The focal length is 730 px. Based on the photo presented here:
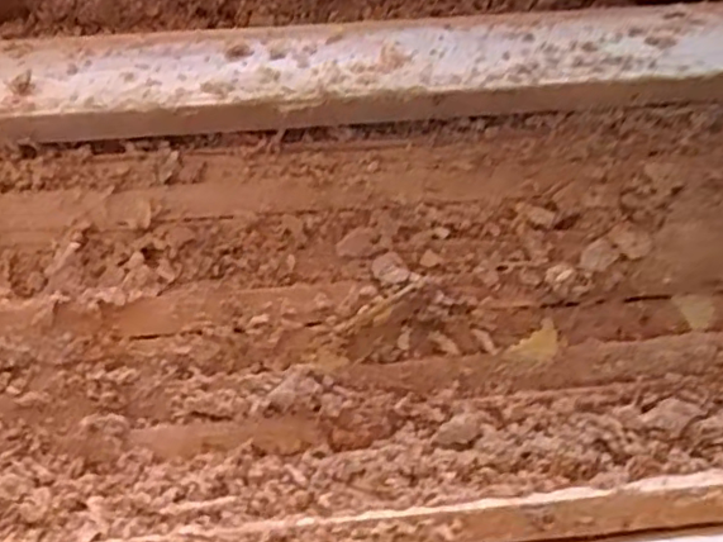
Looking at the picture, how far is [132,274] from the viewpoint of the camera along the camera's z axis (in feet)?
1.169

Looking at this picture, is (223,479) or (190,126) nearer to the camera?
(223,479)

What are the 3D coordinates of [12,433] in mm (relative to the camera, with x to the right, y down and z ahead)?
(-162, 75, 327)

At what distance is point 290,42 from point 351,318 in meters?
0.160

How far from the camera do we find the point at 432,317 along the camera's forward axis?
37.0cm

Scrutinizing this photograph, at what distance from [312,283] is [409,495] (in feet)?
0.371

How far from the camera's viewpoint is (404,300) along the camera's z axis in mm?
366

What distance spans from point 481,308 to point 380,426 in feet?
0.259

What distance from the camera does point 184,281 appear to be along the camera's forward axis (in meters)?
0.360

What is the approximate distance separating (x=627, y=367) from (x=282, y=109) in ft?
0.723

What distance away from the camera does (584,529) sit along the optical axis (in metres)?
0.337

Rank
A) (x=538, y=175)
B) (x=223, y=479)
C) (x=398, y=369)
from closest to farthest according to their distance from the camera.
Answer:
(x=223, y=479) < (x=398, y=369) < (x=538, y=175)

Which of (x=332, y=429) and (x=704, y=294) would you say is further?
(x=704, y=294)

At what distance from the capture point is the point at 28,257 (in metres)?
0.355

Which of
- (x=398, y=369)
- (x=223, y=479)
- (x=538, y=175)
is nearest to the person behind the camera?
(x=223, y=479)

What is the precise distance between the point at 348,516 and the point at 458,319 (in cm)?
11.2

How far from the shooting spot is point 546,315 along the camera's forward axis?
383 mm

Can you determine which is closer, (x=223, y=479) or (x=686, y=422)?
(x=223, y=479)

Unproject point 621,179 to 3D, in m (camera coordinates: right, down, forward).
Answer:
(0.141, -0.050, 0.409)

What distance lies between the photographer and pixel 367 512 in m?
0.328

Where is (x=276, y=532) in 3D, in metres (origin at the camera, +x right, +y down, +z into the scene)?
(-0.038, 0.116, 0.317)

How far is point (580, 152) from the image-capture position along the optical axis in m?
0.408

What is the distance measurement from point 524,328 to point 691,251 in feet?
0.333
